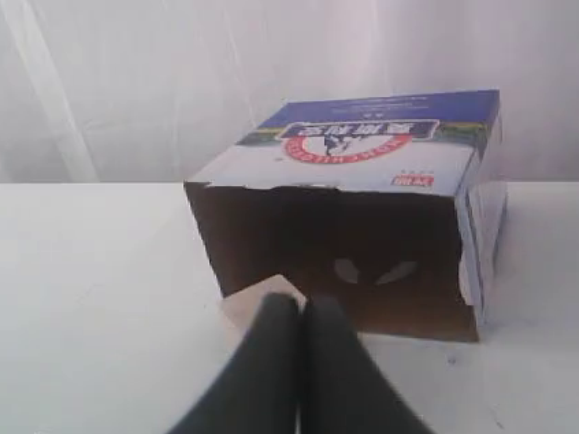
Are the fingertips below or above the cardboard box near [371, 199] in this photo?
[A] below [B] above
A
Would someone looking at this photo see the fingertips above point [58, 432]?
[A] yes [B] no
A
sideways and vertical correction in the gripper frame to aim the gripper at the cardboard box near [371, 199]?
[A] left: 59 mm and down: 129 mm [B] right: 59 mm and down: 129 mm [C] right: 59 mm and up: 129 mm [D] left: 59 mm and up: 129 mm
B
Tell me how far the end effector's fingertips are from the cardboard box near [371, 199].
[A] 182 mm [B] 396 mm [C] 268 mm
B
